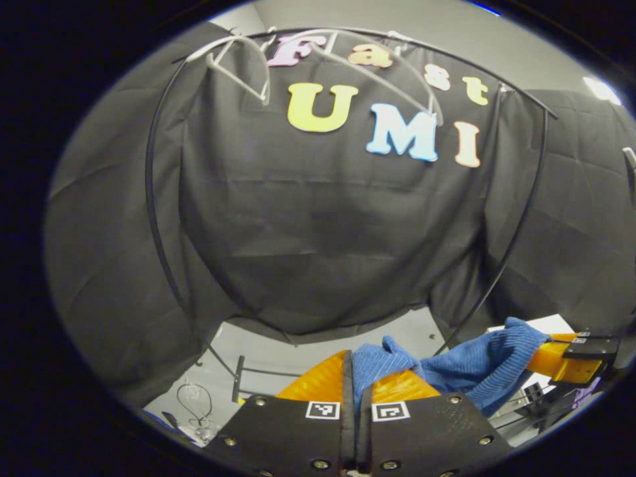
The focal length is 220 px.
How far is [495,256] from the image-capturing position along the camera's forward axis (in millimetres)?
926

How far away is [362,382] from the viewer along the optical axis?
0.078 m

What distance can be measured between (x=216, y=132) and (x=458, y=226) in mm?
1271

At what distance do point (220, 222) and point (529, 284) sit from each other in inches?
64.45

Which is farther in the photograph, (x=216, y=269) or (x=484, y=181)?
(x=216, y=269)

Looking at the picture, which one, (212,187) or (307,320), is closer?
(212,187)

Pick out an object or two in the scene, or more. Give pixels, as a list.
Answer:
- blue ribbed garment (464,368)

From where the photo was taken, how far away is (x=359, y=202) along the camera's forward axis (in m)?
0.863

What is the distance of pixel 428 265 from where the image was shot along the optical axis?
1.012 metres

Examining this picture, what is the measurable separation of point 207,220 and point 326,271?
648 mm

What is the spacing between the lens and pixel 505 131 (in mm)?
632

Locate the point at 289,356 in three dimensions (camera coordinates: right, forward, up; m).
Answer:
(-0.204, 1.081, -0.788)

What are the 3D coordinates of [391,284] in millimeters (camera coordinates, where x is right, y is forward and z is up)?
(387, 1061, -284)

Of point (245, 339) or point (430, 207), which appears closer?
point (430, 207)

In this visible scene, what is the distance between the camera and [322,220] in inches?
35.55

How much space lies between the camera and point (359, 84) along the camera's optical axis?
0.663 meters

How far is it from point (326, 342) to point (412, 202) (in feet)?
3.413

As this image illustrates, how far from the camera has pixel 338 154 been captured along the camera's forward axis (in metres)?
0.783
